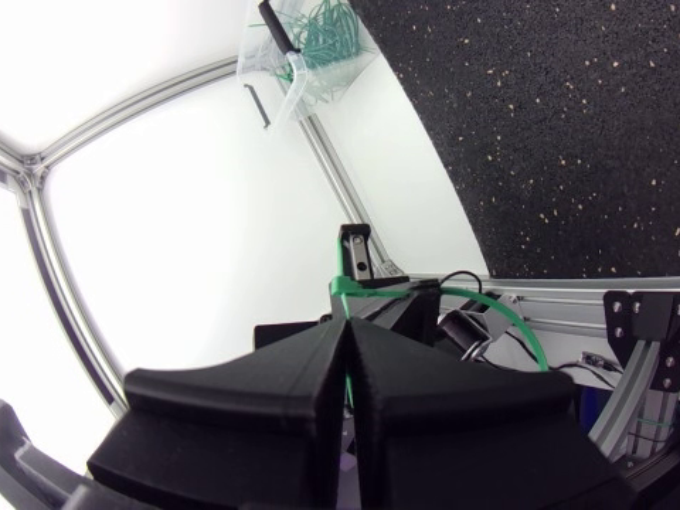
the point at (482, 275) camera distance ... 21 in
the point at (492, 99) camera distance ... 13 in
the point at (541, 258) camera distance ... 15 in
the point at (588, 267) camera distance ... 13 in
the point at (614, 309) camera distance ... 11 in
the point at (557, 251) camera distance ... 14 in
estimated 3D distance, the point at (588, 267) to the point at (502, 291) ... 6 in
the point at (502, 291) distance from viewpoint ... 18 in
